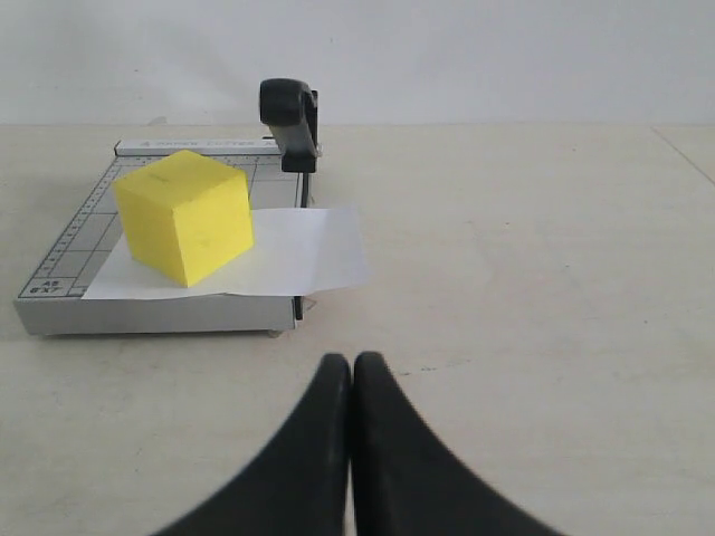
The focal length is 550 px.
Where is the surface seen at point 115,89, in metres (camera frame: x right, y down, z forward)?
(-0.277, -0.172, 0.653)

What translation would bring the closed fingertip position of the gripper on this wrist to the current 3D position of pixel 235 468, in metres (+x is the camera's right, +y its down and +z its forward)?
(-0.064, 0.092, 0.182)

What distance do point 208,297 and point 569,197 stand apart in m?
0.36

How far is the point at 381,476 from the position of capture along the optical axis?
74 mm

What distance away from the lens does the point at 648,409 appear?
1.099 ft

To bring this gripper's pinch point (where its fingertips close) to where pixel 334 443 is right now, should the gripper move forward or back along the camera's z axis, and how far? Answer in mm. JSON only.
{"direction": "back", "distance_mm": 39}

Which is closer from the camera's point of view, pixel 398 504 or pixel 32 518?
pixel 398 504

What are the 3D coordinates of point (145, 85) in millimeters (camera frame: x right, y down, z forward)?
(-241, -177, 649)

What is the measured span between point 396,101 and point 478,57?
104 millimetres

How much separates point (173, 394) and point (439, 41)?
46.7 centimetres

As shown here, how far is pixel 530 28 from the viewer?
60.9 cm

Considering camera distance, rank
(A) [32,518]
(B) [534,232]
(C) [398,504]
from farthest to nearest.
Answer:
(B) [534,232] > (A) [32,518] > (C) [398,504]

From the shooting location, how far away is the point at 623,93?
65.2 centimetres

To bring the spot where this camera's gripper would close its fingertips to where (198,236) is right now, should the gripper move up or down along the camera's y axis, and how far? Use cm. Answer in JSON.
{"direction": "up", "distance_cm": 3.5}

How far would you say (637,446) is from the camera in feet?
1.03

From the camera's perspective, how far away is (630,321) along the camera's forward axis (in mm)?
395

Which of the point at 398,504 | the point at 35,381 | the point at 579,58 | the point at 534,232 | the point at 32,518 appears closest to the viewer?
the point at 398,504

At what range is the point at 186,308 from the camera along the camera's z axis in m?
0.36

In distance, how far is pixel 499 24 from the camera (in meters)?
0.61

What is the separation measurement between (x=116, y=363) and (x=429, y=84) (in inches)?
17.98

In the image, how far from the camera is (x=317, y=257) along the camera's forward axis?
393 millimetres

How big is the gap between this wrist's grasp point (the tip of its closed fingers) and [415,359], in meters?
0.25

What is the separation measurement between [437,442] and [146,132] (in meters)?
0.65

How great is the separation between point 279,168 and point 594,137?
1.226 ft

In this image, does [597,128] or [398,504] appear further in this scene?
[597,128]

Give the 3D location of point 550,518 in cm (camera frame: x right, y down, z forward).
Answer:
(10.0, 14.2, 28.2)
